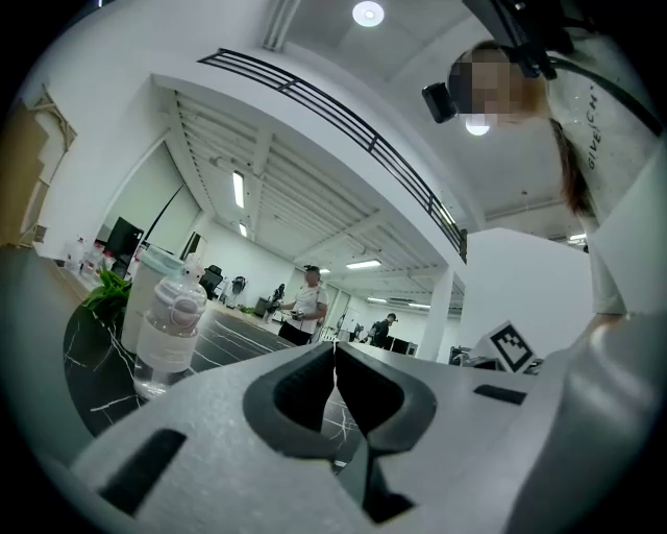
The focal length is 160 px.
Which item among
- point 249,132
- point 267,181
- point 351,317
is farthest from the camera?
point 351,317

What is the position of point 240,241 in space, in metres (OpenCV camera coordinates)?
(-3.558, -0.956, 5.449)

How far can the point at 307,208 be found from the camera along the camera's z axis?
304.6 centimetres

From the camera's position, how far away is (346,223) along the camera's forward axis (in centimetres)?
307.4

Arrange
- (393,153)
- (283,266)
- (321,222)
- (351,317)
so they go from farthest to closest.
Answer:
1. (283,266)
2. (351,317)
3. (321,222)
4. (393,153)

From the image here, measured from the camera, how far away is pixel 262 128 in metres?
1.49

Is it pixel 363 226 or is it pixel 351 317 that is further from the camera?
pixel 351 317

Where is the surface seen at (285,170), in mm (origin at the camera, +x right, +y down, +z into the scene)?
(-789, -1558, 2264)

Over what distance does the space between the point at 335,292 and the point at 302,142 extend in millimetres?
4682

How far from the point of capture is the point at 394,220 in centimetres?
212.8

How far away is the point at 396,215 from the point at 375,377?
2.23 metres

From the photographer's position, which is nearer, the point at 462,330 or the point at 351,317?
the point at 462,330

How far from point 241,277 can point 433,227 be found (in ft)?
19.50

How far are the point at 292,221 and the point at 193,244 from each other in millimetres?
4051

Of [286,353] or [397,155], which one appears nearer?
[286,353]

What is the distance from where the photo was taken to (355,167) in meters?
1.62

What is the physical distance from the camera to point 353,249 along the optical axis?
377.1 cm

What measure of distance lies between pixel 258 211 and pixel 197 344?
168.38 inches

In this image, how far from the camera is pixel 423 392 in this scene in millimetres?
48

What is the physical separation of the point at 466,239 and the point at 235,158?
204.99 inches

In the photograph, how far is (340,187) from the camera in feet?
7.34

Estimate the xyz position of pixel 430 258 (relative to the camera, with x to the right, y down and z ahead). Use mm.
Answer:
(1756, -152, 2586)

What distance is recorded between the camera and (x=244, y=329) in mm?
641
